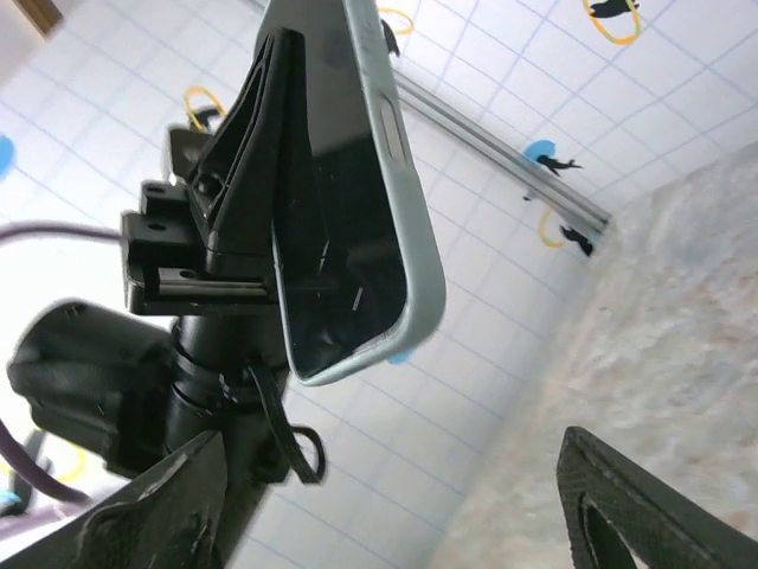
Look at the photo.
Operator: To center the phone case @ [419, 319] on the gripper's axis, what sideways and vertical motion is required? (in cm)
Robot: 0.6 cm to the right / 2.1 cm up
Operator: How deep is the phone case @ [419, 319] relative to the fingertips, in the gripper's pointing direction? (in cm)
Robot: Approximately 1.9 cm
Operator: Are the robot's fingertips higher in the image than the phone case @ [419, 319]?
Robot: No
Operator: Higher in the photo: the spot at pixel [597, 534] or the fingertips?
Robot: The fingertips
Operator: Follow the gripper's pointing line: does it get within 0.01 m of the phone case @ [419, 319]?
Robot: No
